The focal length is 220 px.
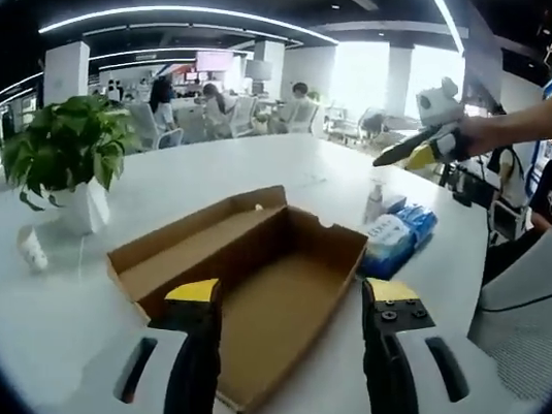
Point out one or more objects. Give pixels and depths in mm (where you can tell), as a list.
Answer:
- open brown cardboard shoe box (255, 290): 316 mm
- small bottle (374, 202): 436 mm
- small white cup (33, 249)
- white table (215, 171): 703 mm
- potted plant (65, 151)

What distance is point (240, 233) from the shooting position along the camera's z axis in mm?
309

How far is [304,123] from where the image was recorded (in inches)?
118.91

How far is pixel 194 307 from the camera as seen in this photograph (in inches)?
3.25

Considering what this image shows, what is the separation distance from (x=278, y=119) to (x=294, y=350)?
10.034ft

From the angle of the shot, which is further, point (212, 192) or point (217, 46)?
point (217, 46)

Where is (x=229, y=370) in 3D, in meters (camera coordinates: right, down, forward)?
(-0.057, 0.195, 0.202)

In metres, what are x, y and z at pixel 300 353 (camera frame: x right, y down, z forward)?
(0.027, 0.177, 0.218)

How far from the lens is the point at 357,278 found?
35.1cm

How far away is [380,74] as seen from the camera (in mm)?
3998

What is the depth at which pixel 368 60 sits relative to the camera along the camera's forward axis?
4.048m

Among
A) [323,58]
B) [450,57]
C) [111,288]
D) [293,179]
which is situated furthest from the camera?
[323,58]

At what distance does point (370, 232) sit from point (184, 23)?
5.996 meters

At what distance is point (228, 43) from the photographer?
5.233m

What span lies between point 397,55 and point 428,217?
5.229 meters

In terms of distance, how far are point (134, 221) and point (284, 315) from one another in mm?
388

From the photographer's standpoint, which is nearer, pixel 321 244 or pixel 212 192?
pixel 321 244

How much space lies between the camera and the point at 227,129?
2.624 metres
